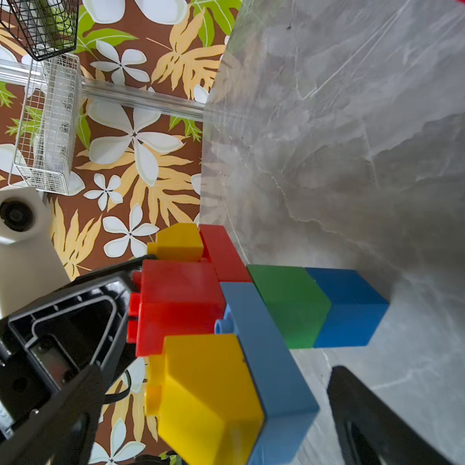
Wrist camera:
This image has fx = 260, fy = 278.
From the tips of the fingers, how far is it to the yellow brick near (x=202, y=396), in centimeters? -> 1.5 cm
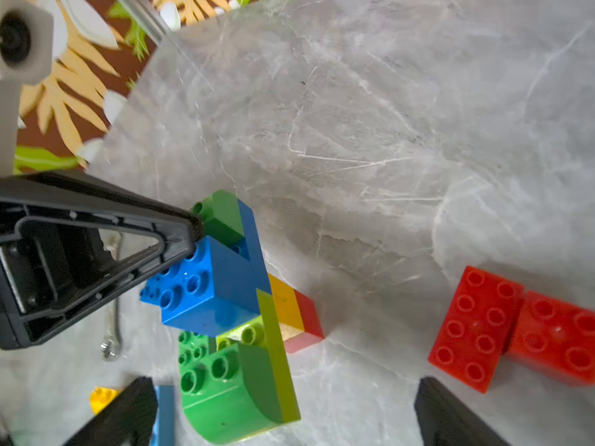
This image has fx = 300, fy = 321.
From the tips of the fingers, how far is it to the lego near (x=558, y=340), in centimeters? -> 14.1 cm
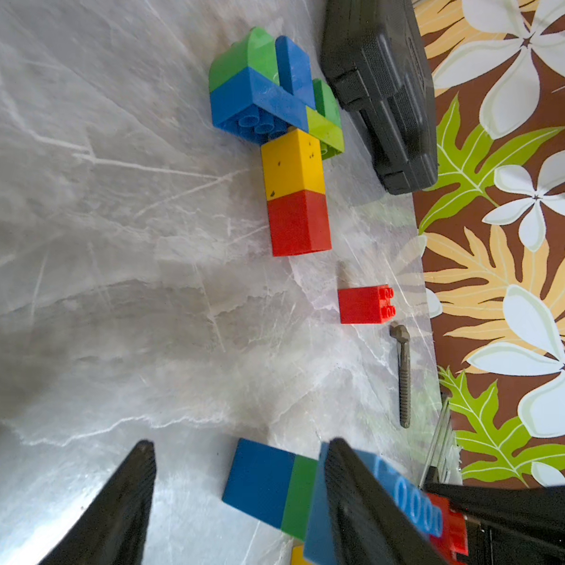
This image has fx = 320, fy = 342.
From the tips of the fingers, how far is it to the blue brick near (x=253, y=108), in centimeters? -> 17.5 cm
